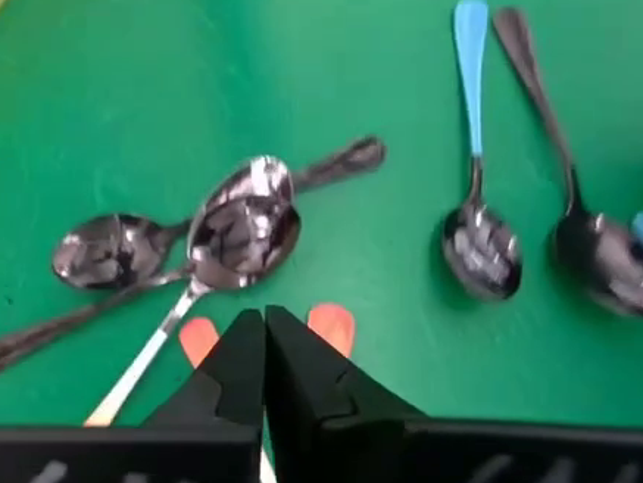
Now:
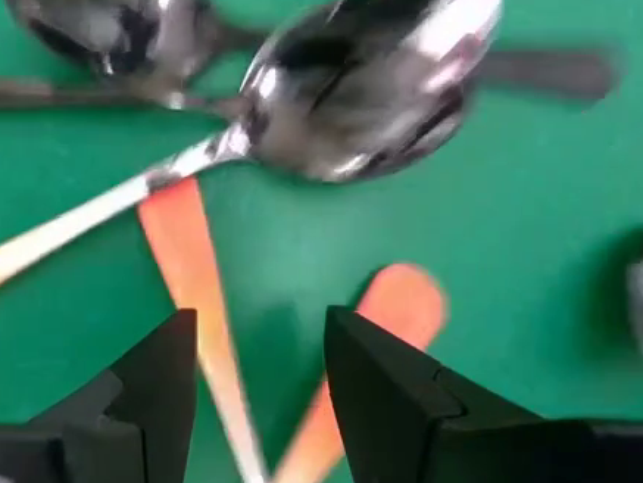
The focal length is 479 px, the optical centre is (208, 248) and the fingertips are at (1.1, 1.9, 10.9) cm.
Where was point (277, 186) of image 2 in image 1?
[231, 297]
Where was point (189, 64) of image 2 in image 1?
[155, 260]
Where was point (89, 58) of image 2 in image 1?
[108, 284]
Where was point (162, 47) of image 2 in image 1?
[138, 261]
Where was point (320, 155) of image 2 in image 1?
[234, 278]
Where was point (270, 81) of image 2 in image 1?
[196, 252]
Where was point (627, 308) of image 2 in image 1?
[449, 265]
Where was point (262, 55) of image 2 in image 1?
[189, 240]
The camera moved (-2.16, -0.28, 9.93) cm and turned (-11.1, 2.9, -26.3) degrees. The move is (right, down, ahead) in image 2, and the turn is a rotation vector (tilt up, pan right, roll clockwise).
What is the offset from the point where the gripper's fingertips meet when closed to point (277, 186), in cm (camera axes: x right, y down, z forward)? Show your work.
Match in image 1: (231, 297)
Lens distortion: small
Without the rotation = (231, 297) rotated by (11.1, -2.9, 26.3) degrees = (204, 207)
Parallax in x = 204 - 277 = -73 px
Pixels from centre = 204 - 208 = -4 px
Depth = (focal length * move right - pixels from centre * move ahead) / parallax = (479 * (-2.16) - (-4) * 9.93) / (-73) = (-1034.64 - (-39.72)) / (-73) = -994.92 / (-73) = 13.6 cm
Right of the camera = (x - centre x) * depth / focal length = (277 - 208) * 13.6 / 479 = 2.0 cm
Down from the camera = (y - centre y) * depth / focal length = (186 - 248) * 13.6 / 479 = -1.8 cm
Offset = (right, down, depth) - fingertips = (2.0, -1.8, 13.6) - (1.1, 1.9, 10.9) = (0.9, -3.7, 2.7) cm
Between the fingers? no
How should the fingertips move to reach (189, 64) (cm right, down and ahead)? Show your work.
Match in image 1: (155, 260)
Lens distortion: small
Without the rotation = (155, 260) rotated by (11.1, -2.9, 26.3) degrees = (151, 138)
Parallax in y = 138 - 64 = 74 px
Pixels from centre = 138 - 248 = -110 px
Depth = (focal length * move down - pixels from centre * move ahead) / parallax = (479 * (-0.28) - (-110) * 9.93) / 74 = (-134.12 - (-1092.3)) / 74 = 958.18 / 74 = 12.9 cm
Right of the camera = (x - centre x) * depth / focal length = (189 - 208) * 12.9 / 479 = -0.5 cm
Down from the camera = (y - centre y) * depth / focal length = (64 - 248) * 12.9 / 479 = -5.0 cm
Offset = (right, down, depth) - fingertips = (-0.5, -5.0, 12.9) - (1.1, 1.9, 10.9) = (-1.6, -6.9, 2.0) cm
Between the fingers? no
